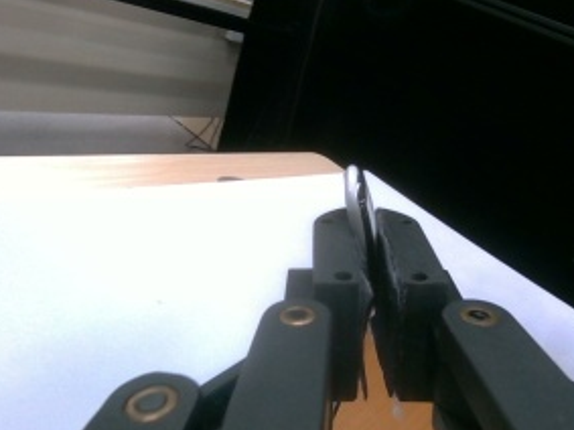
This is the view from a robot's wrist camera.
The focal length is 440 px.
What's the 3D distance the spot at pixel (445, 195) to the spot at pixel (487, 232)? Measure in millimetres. Approximately 165 mm.
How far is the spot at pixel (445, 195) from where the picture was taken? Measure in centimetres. Approximately 129.8 cm.
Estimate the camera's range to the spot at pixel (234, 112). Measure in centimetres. Approximately 149.4 cm.
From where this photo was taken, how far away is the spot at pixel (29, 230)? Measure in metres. Approximately 0.329 m.
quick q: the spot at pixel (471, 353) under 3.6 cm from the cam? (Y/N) N.
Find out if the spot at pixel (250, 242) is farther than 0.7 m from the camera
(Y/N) N.
